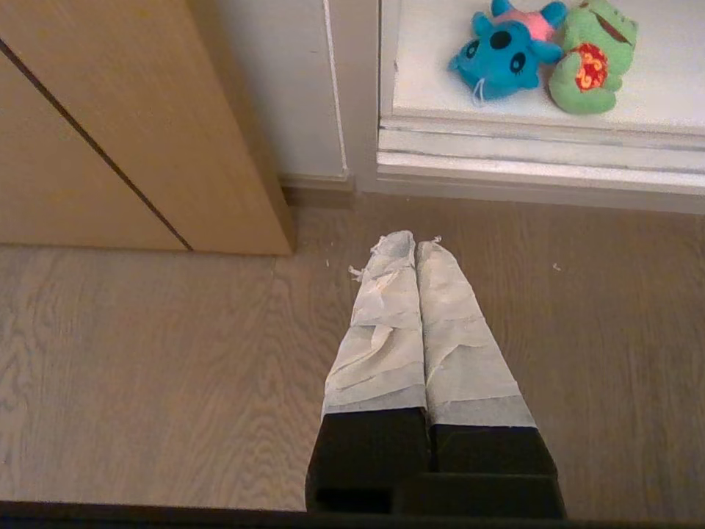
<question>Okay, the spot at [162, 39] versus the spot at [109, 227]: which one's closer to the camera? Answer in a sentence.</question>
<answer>The spot at [162, 39] sits closer.</answer>
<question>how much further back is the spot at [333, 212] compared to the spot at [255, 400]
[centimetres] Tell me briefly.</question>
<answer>About 10 cm further away.</answer>
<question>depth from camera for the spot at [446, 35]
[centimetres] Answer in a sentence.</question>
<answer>It's 79 cm away.</answer>
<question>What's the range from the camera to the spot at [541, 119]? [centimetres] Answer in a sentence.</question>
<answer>I'd say 72 cm.</answer>
